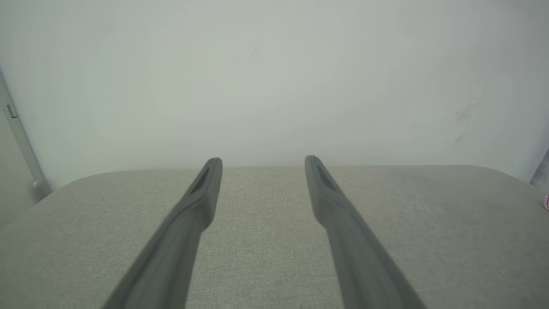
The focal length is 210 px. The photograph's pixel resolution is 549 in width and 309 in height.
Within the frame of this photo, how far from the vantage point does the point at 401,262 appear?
256 mm

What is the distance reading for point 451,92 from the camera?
67.0 centimetres

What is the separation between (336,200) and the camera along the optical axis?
7.4cm

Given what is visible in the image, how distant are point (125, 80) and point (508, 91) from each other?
1.224 metres

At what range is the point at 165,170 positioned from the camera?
47.3 centimetres

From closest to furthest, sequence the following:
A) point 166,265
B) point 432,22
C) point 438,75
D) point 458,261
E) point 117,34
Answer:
point 166,265 < point 458,261 < point 117,34 < point 432,22 < point 438,75

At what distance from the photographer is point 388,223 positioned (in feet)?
1.042

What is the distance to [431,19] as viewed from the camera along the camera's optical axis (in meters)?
0.575

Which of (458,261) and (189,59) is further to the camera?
(189,59)

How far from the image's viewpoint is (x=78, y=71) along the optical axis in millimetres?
521

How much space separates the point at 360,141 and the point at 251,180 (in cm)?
43.8

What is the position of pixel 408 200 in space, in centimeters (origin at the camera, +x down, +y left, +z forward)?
(9.8, -24.5, 37.9)

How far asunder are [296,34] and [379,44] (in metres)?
0.241

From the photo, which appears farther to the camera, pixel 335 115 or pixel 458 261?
pixel 335 115

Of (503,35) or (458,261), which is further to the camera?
(503,35)

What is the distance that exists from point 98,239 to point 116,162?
1.467 feet

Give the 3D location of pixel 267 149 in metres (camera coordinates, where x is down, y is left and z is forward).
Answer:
(0.011, 0.023, 0.670)

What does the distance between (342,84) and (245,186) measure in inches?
16.48

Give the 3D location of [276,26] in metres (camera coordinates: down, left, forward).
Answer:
(-0.306, -0.004, 0.537)

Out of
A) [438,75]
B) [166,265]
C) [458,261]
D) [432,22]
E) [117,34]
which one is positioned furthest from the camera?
[438,75]

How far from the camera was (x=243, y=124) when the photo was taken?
62.9 centimetres

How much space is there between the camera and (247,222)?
311 millimetres

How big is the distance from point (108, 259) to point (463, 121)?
100.9 centimetres
